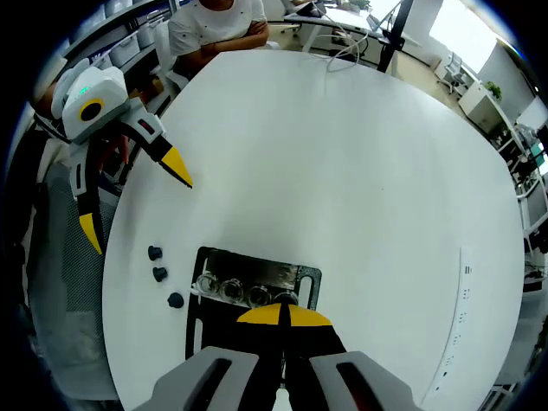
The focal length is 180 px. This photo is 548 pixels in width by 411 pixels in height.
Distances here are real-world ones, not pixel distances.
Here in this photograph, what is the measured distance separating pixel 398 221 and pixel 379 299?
0.102 metres

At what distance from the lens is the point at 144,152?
252 millimetres

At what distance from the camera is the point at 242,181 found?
0.730ft

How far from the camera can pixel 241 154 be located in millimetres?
237

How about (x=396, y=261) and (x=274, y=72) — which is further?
(x=274, y=72)

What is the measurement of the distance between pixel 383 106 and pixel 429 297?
34.4cm

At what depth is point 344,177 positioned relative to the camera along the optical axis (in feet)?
0.724

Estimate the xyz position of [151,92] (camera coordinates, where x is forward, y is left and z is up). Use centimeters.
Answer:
(116.4, 113.3, 106.2)

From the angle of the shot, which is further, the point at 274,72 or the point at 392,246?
the point at 274,72

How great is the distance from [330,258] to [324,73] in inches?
14.90

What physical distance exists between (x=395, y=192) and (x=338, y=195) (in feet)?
0.291

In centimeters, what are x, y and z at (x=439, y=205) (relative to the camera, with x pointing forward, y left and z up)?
(20.4, -26.1, 0.6)

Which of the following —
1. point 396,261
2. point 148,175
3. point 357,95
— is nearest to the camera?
point 396,261

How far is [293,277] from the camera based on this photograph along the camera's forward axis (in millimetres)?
144

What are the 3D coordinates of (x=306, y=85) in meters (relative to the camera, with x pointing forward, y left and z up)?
(0.296, -0.060, 0.234)

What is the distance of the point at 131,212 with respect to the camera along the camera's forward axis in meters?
0.215

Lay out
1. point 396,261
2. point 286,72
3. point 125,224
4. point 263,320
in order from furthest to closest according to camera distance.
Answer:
point 286,72 > point 125,224 > point 396,261 > point 263,320

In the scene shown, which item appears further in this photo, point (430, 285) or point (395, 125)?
point (395, 125)

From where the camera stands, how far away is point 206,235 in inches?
7.87

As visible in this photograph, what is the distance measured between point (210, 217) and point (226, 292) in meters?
0.099

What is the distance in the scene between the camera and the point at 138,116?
145 mm

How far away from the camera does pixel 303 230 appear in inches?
7.82

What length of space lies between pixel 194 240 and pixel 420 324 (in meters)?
0.315
